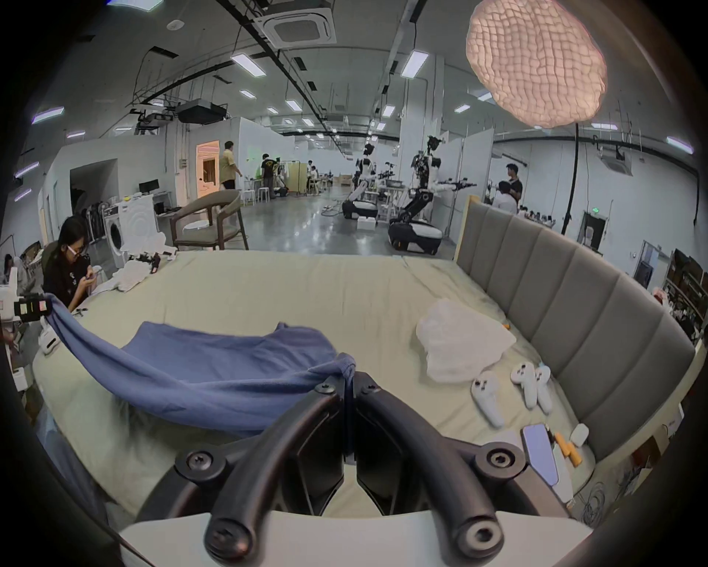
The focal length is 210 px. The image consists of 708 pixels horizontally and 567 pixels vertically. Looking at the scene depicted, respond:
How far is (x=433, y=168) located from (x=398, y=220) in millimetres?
809

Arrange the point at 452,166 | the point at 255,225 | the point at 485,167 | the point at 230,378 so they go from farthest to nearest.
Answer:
the point at 255,225 → the point at 452,166 → the point at 485,167 → the point at 230,378

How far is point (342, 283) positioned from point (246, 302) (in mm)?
352

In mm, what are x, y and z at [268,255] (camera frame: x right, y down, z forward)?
(-426, -140, 976)

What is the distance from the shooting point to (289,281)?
0.769 m

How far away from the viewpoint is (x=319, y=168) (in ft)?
21.535

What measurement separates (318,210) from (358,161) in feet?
5.064

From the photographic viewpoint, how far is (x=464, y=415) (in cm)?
34.1

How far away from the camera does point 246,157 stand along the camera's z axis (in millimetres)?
5572

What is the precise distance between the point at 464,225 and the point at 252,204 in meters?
6.128

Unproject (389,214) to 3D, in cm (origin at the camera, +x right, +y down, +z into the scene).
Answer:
(68.8, -134.7, 387.7)

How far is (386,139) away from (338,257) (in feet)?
23.405

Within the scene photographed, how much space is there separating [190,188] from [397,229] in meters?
7.367

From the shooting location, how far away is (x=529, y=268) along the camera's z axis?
1.753 ft

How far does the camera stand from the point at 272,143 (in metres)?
6.165

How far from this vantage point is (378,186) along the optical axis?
376.4 cm

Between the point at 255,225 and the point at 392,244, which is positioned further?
the point at 255,225

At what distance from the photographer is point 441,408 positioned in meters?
0.360

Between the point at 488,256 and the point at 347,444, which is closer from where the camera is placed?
the point at 347,444

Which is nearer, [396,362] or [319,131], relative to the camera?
[396,362]

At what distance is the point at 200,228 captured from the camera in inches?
60.99

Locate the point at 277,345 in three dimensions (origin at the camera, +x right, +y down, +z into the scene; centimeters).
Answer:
(-18.3, 14.8, 46.7)

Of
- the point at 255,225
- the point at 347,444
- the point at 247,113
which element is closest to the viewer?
the point at 347,444
